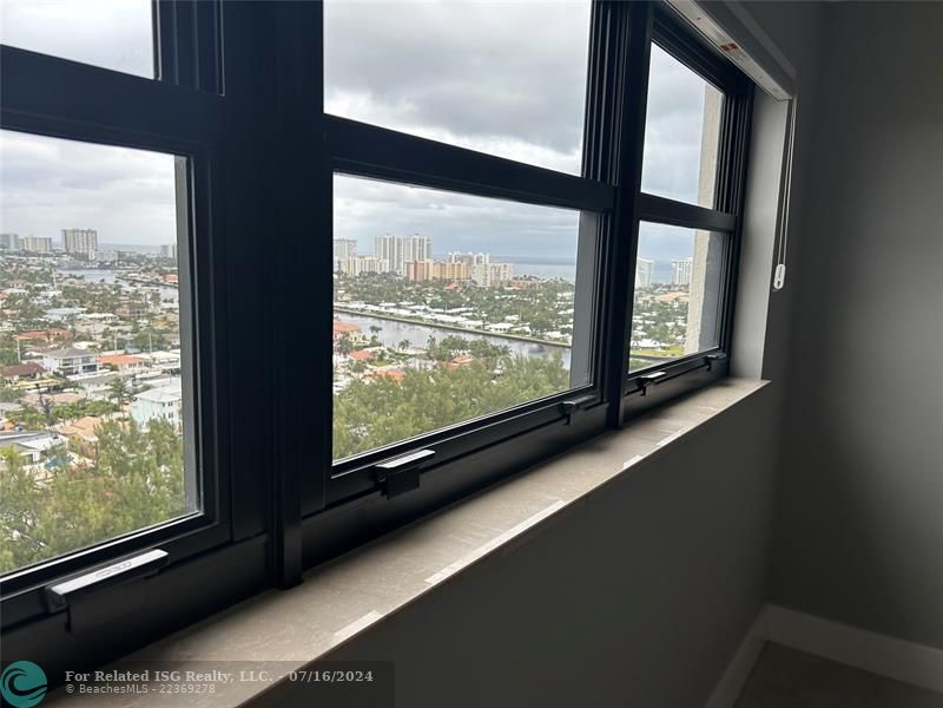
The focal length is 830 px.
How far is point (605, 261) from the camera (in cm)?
261.1
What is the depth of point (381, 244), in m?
1.78
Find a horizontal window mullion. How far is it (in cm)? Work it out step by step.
Pixel: (456, 168)
Edge pixels: (329, 139), (612, 201)
Size in pixels = √((612 − 329)² + (201 − 139)²) = 290 px
True size ≈ 64.9 cm
Depth = focal length × true size / size in pixels = 830 × 64.9 / 290 = 185.7 cm
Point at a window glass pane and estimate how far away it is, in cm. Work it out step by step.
Pixel: (452, 309)
Edge pixels: (334, 361), (593, 246)
Size in pixels = √((593 − 334)² + (361 − 246)²) = 283 px
True size ≈ 68.1 cm
Depth = focal length × true size / size in pixels = 830 × 68.1 / 283 = 199.7 cm
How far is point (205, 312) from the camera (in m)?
1.45
